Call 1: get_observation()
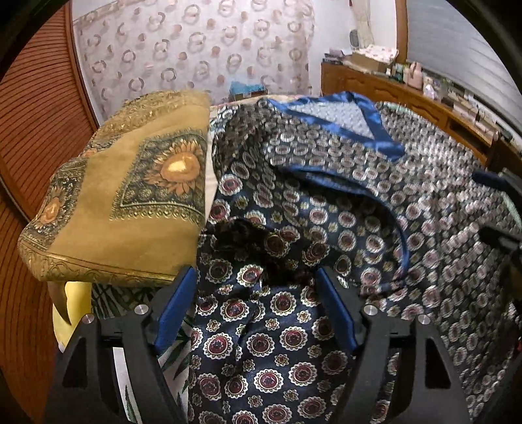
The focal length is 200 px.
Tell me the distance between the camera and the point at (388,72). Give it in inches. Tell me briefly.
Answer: Roughly 43.4 inches.
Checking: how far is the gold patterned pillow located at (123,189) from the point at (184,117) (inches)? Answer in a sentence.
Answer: I'd say 4.4 inches.
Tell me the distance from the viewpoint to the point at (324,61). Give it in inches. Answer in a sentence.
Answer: The camera is 62.0 inches from the point at (324,61).
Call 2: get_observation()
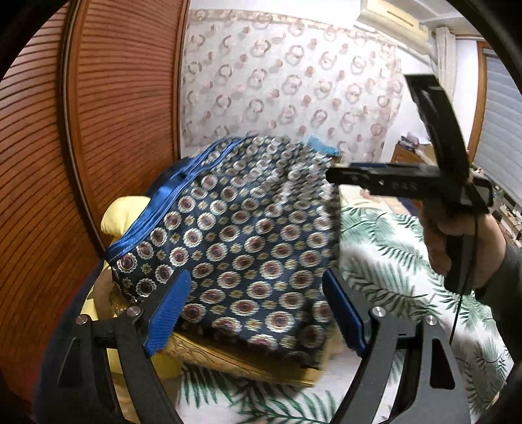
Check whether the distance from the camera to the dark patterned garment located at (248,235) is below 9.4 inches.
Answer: yep
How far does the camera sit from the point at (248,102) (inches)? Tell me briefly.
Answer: About 66.5 inches from the camera.
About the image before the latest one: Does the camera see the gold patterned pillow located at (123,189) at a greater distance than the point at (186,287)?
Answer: yep
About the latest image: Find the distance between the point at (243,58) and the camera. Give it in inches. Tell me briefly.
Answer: 56.3 inches.
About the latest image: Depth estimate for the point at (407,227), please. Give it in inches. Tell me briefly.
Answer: Roughly 11.9 inches from the viewpoint.
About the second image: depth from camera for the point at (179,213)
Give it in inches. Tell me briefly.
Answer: 6.9 inches from the camera.
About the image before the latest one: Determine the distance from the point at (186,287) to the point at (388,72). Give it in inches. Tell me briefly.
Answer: Roughly 79.9 inches in a straight line.
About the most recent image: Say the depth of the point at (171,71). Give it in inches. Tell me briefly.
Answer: Roughly 29.7 inches.
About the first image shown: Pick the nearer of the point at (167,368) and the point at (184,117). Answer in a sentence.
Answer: Pretty sure it's the point at (167,368).
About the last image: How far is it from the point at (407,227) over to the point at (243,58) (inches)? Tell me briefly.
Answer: Best guess: 75.8 inches.
